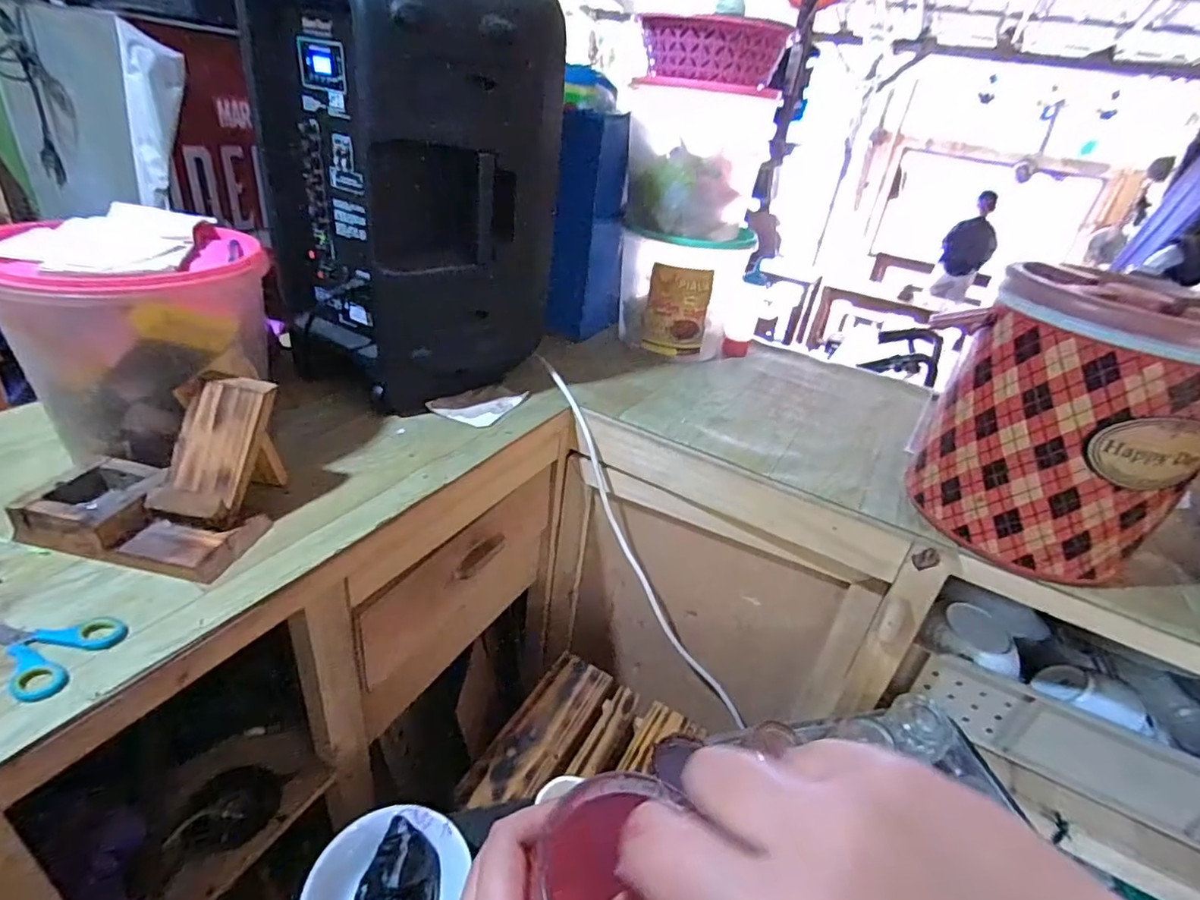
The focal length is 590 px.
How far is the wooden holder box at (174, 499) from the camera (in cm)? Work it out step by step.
Edge pixels: (28, 545), (269, 381)
True size ≈ 29.7 cm
Size in pixels = √((269 − 28)² + (545 − 381)²) = 292 px
Depth = focal length × true size / size in pixels = 590 × 29.7 / 292 = 60.0 cm
